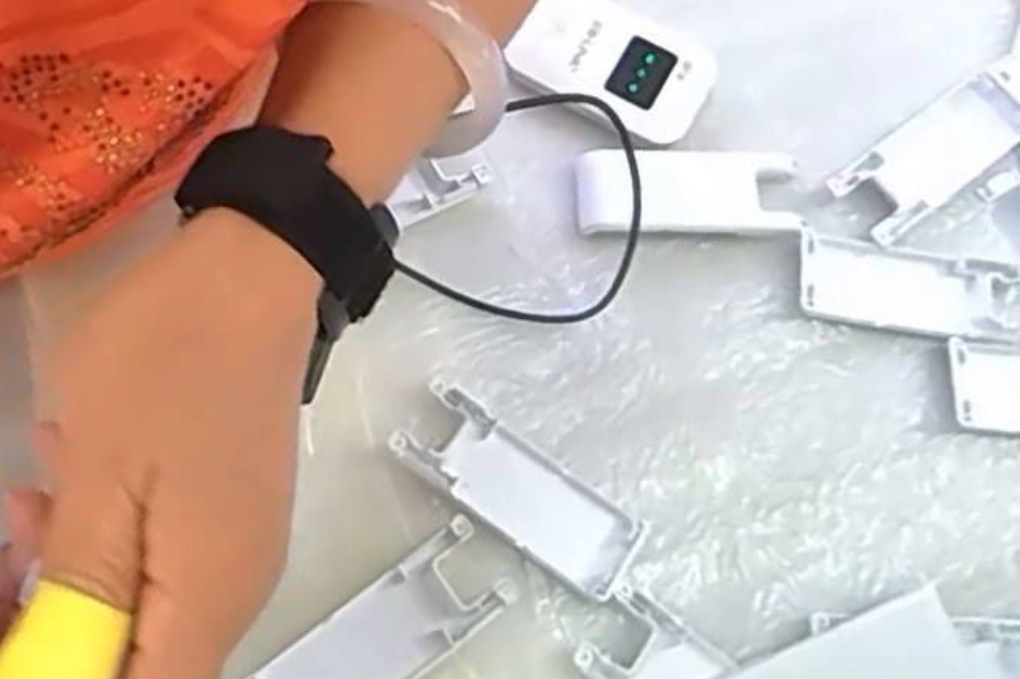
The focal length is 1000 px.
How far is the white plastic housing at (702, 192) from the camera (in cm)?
47.2
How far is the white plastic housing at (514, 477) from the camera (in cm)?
41.8
